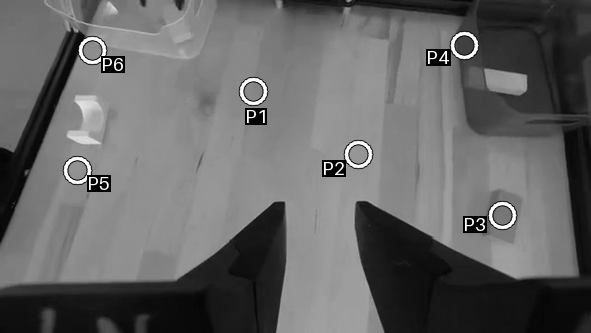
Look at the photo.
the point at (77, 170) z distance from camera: 408 mm
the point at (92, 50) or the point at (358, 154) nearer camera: the point at (358, 154)
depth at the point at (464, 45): 411 mm
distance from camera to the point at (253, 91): 433 mm
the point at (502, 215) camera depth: 357 mm
